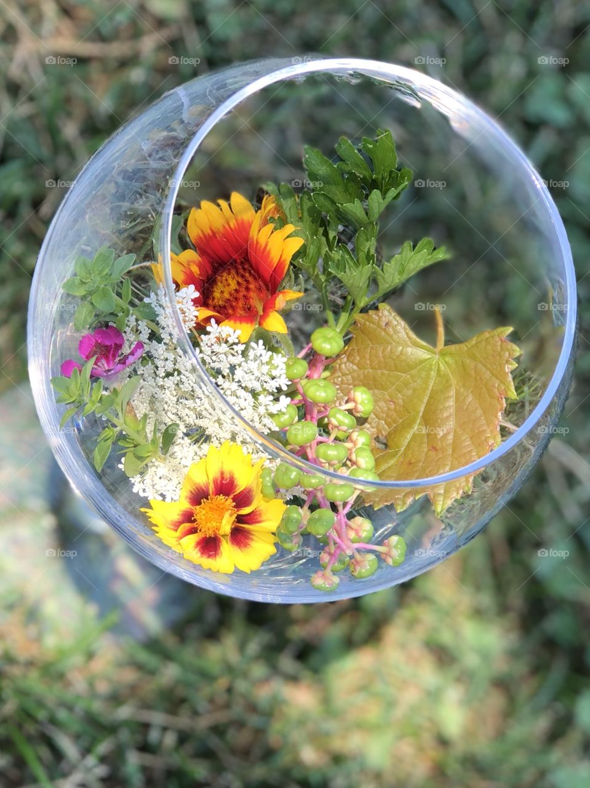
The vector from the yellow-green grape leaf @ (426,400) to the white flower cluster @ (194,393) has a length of 8 cm.
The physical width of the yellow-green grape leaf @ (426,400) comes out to 6 cm.
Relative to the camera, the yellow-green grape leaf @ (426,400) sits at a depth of 37 cm.
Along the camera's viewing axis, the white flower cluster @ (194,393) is 33 cm out.
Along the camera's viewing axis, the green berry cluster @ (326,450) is 34 cm out.
